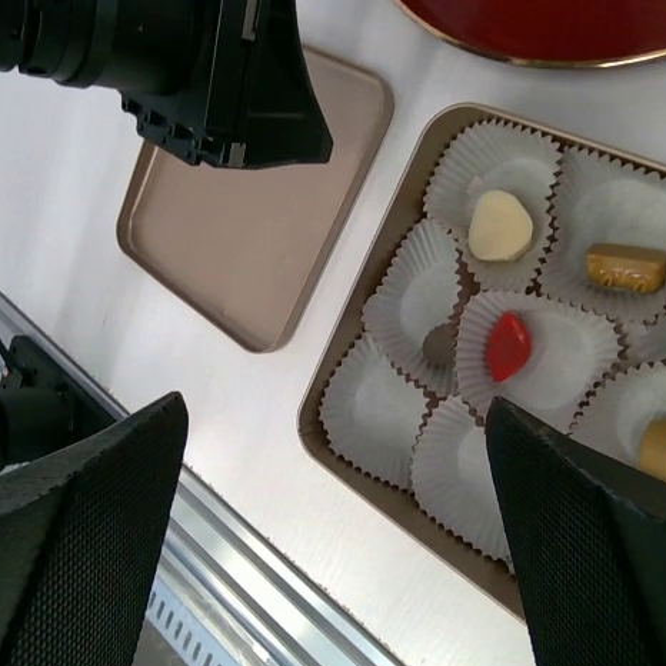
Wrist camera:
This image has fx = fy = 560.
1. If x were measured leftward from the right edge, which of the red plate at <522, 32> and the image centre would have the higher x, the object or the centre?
the centre
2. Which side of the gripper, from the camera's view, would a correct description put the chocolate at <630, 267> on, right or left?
right
